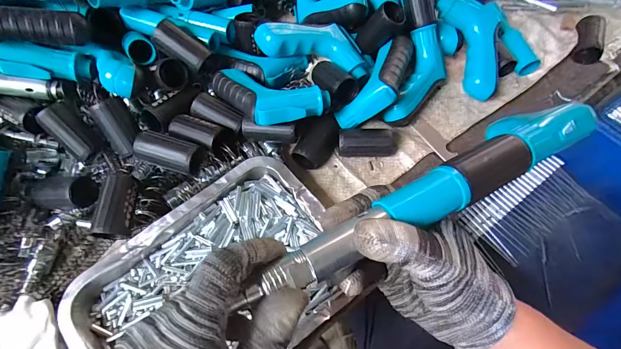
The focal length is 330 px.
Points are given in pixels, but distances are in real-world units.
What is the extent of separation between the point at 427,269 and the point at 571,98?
0.447m

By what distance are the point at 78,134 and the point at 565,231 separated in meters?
0.883

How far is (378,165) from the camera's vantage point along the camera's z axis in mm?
412

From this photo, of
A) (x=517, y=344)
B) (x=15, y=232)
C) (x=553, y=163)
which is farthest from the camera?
(x=553, y=163)

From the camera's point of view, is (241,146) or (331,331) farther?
(331,331)

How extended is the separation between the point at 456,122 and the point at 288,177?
0.243 meters

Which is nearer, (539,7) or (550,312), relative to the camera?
(539,7)

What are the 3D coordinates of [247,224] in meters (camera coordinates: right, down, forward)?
(-0.068, 0.054, 0.358)

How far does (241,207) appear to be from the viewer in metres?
0.363

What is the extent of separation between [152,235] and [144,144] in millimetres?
96

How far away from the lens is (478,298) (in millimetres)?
198

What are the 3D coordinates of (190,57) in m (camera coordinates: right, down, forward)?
(-0.144, -0.140, 0.393)

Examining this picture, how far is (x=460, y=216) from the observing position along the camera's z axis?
0.719m

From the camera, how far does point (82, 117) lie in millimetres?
398

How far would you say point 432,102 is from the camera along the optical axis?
46.4 cm

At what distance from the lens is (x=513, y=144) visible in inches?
9.13

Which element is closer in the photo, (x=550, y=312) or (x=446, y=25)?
(x=446, y=25)

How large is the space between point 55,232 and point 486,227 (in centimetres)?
74.7

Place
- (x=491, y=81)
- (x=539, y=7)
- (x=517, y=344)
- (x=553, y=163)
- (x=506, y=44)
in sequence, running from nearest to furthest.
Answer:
(x=517, y=344)
(x=491, y=81)
(x=506, y=44)
(x=539, y=7)
(x=553, y=163)

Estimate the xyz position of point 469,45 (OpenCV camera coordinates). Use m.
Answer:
(0.224, -0.183, 0.464)

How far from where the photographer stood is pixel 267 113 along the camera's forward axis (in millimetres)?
346

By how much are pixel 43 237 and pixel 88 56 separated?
217 mm

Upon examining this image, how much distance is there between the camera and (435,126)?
0.441 meters
